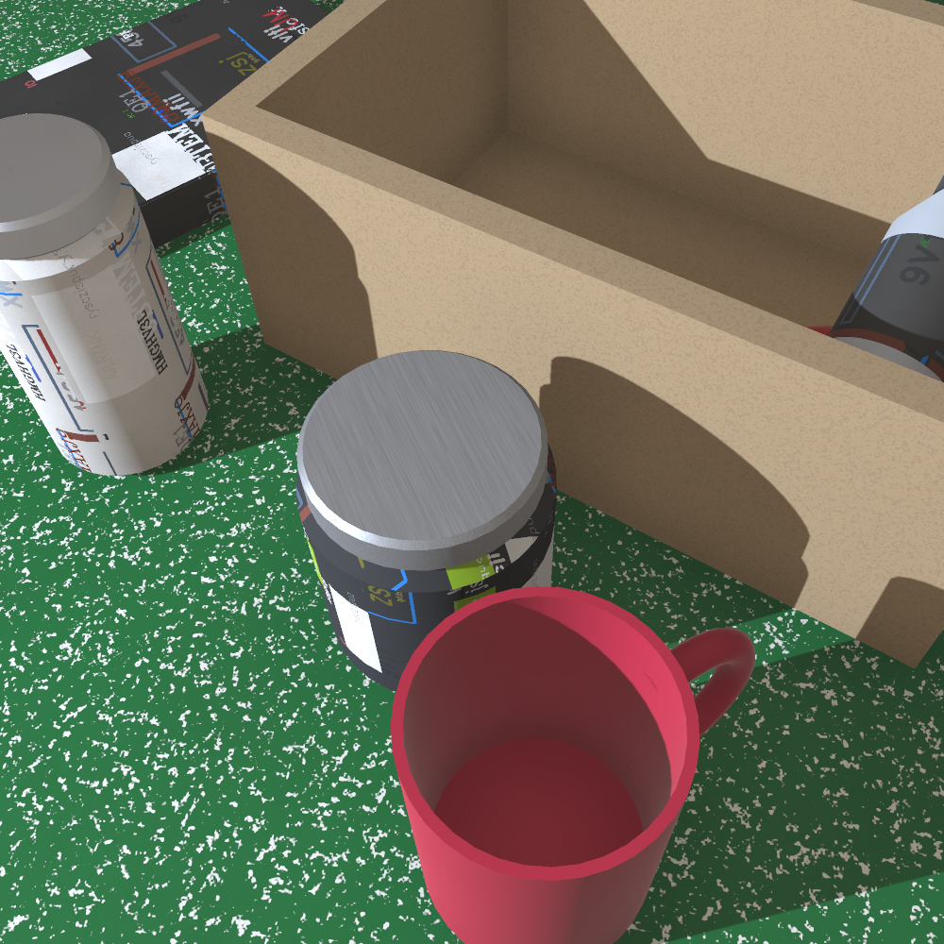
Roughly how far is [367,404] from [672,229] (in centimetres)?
24.6

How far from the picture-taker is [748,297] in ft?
1.557

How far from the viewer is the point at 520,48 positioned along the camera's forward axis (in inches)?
20.11

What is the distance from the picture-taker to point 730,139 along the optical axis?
0.480m

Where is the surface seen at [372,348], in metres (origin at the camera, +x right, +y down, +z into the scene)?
(-0.040, -0.050, 0.422)

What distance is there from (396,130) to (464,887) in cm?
32.8

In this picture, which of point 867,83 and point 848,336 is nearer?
point 848,336

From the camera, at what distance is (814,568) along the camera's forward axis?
0.361 meters

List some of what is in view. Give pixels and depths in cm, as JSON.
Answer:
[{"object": "mug", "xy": [552, 759], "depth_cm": 35.0}]

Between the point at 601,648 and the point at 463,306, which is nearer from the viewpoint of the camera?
the point at 601,648

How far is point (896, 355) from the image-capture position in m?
0.324

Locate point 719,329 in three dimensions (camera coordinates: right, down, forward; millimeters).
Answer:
(73, -42, 305)

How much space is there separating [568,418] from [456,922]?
174 millimetres

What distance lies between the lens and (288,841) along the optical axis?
1.117 feet

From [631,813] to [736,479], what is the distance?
0.115m

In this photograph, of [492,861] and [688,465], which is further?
[688,465]

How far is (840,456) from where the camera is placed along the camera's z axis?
12.36 inches

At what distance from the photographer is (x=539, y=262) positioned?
32.8cm
